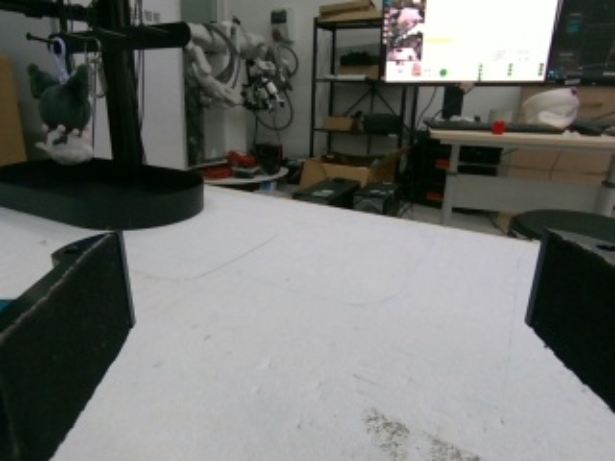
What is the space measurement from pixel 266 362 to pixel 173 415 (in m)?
0.054

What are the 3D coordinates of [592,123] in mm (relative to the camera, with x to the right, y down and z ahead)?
(1017, -381, 1539)

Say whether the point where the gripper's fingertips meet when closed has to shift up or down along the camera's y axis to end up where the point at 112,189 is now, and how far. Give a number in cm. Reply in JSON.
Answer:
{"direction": "up", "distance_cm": 6.1}

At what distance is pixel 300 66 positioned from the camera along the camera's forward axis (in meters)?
3.442

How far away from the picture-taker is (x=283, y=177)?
3.407 metres

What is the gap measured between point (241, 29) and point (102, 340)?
3436 millimetres

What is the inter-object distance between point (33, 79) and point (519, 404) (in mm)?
630

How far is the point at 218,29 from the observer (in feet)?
9.774

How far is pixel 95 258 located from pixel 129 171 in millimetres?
525

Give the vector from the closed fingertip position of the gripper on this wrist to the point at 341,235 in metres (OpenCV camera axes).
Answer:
(0.029, -0.002, 0.290)

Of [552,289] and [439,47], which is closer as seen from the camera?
[552,289]

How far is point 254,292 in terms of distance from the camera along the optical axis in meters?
0.284

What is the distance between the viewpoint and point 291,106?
3537 mm

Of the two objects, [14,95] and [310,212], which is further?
[14,95]

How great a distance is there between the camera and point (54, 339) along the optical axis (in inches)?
2.44

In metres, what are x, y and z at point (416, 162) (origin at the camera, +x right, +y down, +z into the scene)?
(0.726, -0.459, 2.850)

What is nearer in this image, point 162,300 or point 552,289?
point 552,289

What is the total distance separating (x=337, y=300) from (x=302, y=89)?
3.441 m

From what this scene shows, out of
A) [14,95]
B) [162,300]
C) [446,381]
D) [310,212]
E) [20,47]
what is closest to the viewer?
[446,381]

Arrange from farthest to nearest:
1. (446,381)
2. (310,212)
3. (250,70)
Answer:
1. (250,70)
2. (310,212)
3. (446,381)

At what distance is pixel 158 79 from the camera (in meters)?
2.389

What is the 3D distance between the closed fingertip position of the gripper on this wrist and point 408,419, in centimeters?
11.0

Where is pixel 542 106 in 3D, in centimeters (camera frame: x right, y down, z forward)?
(86.6, -45.8, 158.0)

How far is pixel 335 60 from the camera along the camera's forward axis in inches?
132.78

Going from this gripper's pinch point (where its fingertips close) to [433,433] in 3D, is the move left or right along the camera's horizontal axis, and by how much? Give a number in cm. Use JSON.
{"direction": "right", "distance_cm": 4.9}

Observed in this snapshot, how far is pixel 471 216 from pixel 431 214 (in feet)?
0.926

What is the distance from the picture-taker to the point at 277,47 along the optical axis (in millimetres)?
3411
